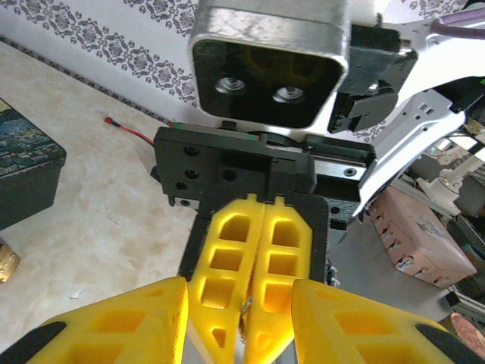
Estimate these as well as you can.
From where the picture was taken, the brass padlock is about thirty centimetres away.
The lateral shift required before the jaws line up with the brass padlock is twenty-three centimetres to the left.
